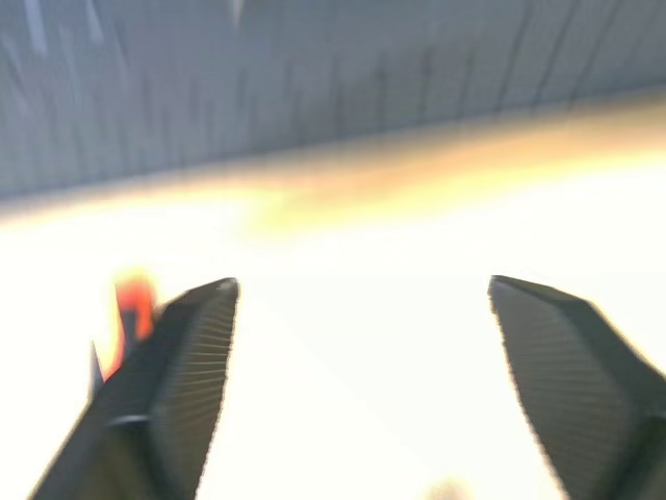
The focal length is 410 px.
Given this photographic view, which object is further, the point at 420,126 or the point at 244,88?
the point at 420,126

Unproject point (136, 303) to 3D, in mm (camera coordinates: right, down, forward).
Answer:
(-103, 28, 214)

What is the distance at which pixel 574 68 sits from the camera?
237 millimetres

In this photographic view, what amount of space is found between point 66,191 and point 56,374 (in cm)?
11.5

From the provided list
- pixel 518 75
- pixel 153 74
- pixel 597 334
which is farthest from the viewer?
pixel 518 75

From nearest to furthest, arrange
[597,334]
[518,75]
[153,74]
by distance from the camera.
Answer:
[597,334] < [153,74] < [518,75]

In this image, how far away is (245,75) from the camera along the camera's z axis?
20.9 cm

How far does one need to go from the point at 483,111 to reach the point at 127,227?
0.756 ft

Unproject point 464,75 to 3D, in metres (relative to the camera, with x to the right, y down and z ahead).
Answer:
(0.074, -0.099, 0.230)

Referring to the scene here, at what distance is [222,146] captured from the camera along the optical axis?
244 mm

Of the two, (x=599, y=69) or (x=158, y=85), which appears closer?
(x=158, y=85)

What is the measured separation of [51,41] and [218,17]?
0.074 meters

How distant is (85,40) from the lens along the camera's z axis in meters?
0.180

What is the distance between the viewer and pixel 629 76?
24.7 cm

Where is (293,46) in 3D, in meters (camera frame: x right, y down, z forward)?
(-0.019, -0.101, 0.201)

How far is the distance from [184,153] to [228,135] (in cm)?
2.9

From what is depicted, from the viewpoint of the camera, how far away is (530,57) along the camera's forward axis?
227 mm

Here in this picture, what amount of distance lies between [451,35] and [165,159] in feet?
0.571

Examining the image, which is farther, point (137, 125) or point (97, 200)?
point (97, 200)

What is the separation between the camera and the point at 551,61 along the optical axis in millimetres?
231

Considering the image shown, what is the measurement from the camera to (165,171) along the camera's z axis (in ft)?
0.826

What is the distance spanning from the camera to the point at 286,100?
8.87 inches

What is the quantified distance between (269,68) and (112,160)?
0.359ft
